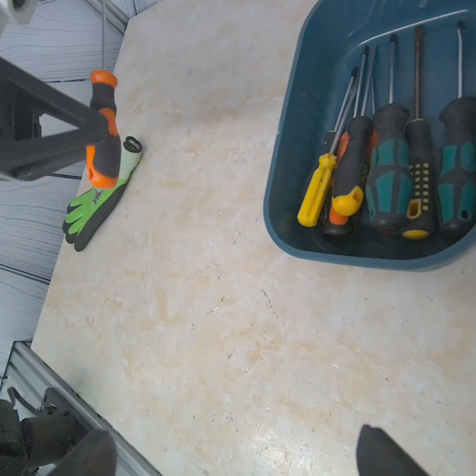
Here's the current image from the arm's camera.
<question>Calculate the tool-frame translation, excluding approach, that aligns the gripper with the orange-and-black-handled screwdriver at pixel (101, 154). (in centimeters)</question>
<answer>left by 10.1 centimeters, up by 4.6 centimeters</answer>
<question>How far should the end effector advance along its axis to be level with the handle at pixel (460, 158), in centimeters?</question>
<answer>17.0 centimeters</answer>
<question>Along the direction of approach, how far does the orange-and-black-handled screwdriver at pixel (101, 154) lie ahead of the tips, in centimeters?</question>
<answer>17.1 centimeters</answer>
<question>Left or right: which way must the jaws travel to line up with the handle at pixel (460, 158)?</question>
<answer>right</answer>
